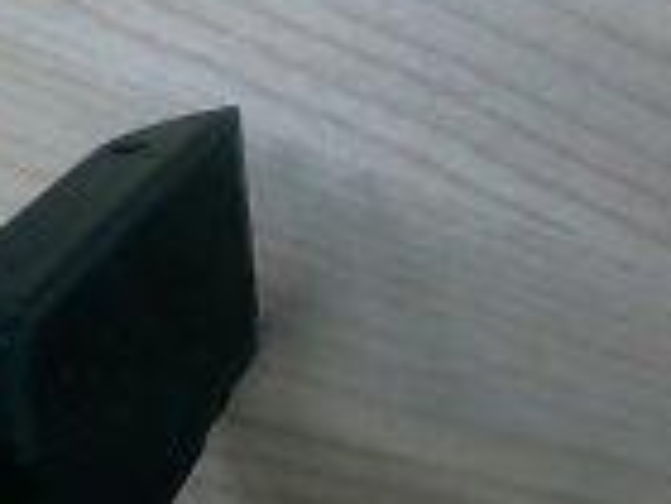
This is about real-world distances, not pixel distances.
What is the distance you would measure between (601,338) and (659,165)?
0.019m

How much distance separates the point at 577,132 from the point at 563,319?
21 mm

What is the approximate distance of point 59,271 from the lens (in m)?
0.071

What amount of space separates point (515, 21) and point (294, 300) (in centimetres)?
3.9

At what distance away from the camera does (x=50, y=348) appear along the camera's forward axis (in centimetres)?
6.9

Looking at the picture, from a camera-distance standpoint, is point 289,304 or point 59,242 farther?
point 289,304

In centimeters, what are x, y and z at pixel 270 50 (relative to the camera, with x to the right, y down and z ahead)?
(-0.7, -2.3, 11.9)

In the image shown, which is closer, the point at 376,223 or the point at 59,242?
the point at 59,242

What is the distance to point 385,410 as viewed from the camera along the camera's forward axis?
102 millimetres

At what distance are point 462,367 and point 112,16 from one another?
0.058 metres

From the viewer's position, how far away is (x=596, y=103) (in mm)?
108

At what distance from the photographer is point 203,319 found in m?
0.087

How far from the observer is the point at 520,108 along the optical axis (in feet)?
0.361

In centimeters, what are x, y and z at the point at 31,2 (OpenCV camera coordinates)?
(-3.4, -2.9, 12.8)

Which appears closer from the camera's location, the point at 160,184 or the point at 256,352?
the point at 160,184

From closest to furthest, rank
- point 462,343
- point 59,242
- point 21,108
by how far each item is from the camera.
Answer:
point 59,242 < point 462,343 < point 21,108

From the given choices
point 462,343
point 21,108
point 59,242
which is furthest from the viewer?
point 21,108

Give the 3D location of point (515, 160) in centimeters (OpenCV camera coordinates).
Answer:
(1.9, -0.9, 10.8)

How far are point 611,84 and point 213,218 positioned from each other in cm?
4.6

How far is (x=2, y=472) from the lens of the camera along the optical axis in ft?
0.226

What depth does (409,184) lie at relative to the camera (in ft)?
0.359

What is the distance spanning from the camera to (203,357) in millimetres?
87
